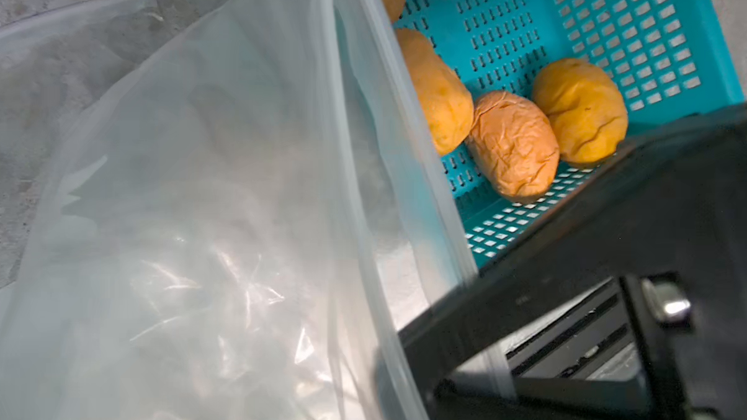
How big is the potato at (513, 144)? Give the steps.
True span: about 8.4 cm
Edges: (484, 95), (543, 193)
Span in the image = sqrt((543 - 484)^2 + (193 - 95)^2) = 114 px
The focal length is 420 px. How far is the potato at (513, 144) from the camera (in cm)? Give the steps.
Depth = focal length * true span / span in the image = 420 * 8.4 / 114 = 30.9 cm
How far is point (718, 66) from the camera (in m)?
0.298
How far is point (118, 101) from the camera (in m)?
0.289
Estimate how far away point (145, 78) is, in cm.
29.4
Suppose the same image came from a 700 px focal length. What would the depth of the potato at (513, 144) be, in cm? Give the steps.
Depth = focal length * true span / span in the image = 700 * 8.4 / 114 = 51.6 cm
